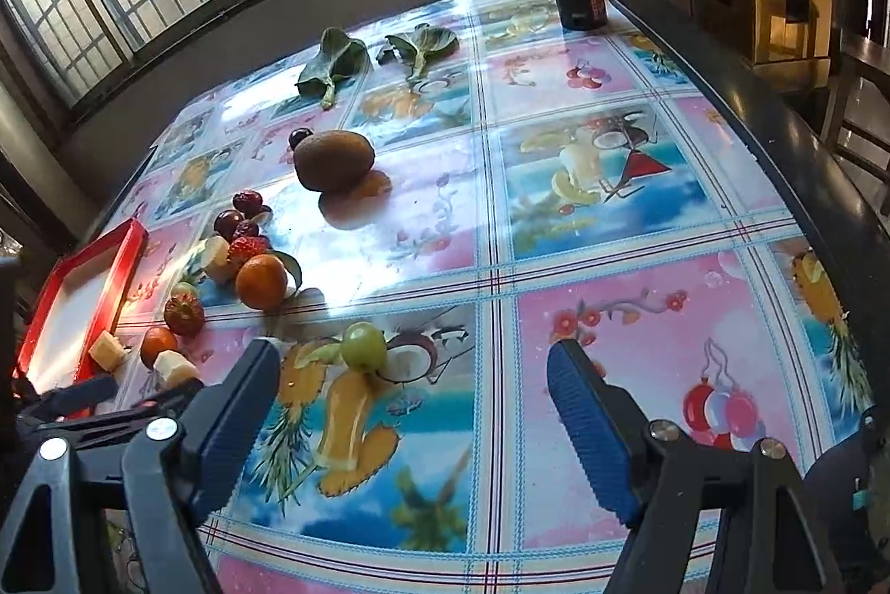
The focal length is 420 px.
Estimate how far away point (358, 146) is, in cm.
30.5
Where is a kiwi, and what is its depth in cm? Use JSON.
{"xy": [332, 159], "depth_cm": 30.2}
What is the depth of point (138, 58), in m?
1.40
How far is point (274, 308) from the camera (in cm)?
26.2
